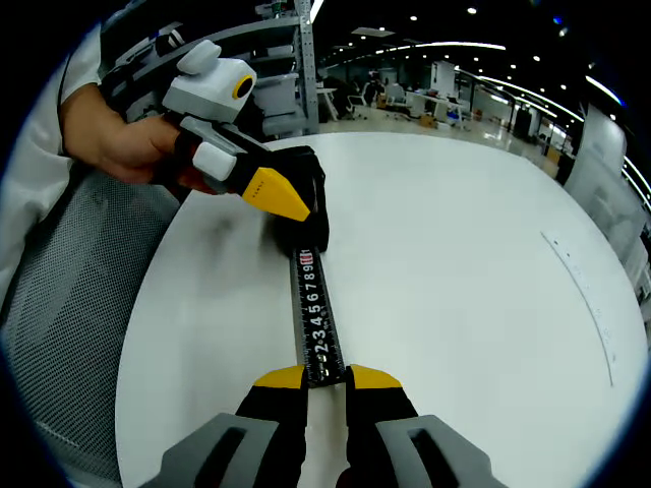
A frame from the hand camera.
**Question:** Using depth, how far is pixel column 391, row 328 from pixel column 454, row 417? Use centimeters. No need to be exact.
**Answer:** Approximately 8 centimeters.

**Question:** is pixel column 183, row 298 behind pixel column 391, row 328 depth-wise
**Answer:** Yes.

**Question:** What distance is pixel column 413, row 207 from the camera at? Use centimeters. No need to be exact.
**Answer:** Approximately 26 centimeters.

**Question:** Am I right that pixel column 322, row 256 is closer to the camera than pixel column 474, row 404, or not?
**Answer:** No.

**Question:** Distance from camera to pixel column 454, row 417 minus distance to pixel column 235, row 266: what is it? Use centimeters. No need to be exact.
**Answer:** Approximately -10 centimeters.

